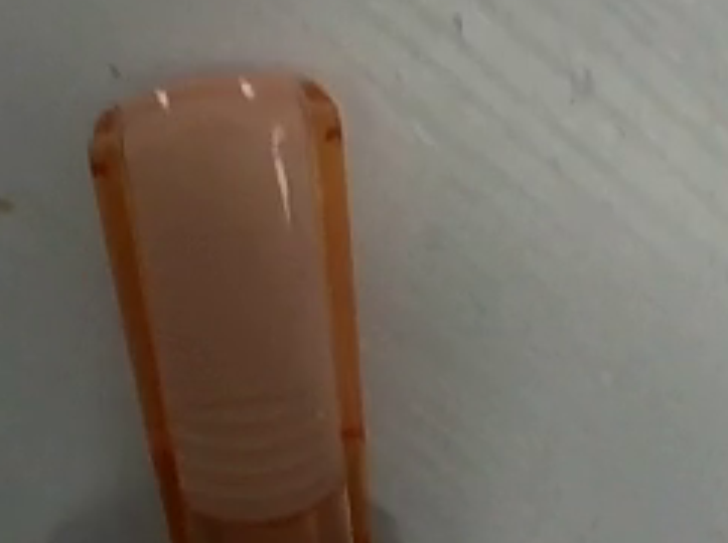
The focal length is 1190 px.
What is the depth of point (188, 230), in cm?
12.4
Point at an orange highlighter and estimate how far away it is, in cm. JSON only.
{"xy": [219, 173], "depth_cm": 12.2}
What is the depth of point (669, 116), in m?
0.135
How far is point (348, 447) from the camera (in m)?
0.140
